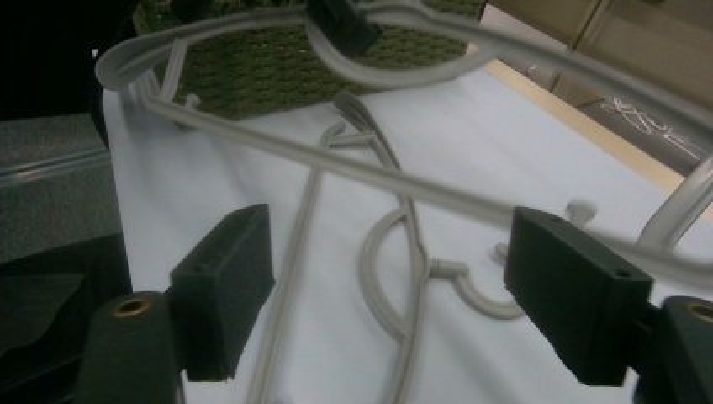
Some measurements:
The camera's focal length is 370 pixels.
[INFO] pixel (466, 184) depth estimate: 356mm.
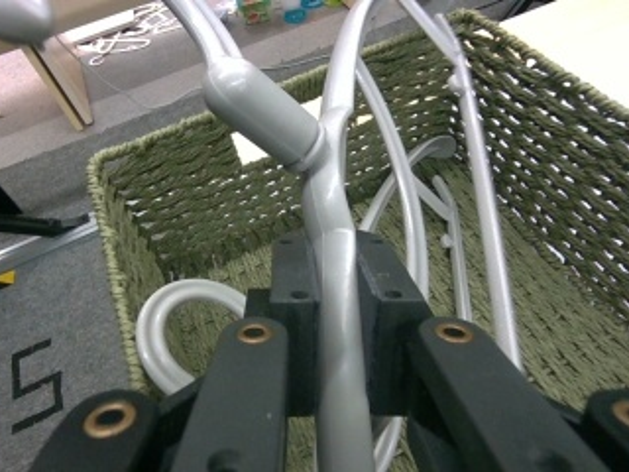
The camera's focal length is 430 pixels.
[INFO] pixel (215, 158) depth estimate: 264mm.
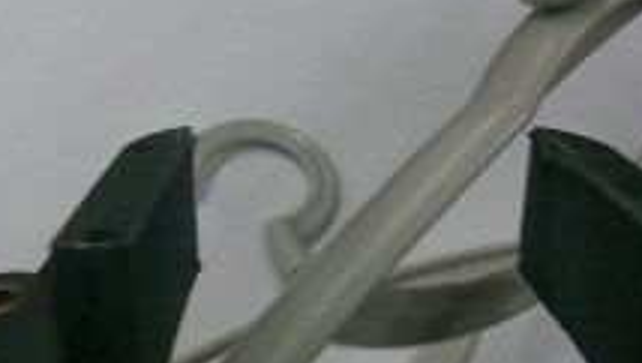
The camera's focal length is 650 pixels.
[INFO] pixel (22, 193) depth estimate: 251mm.
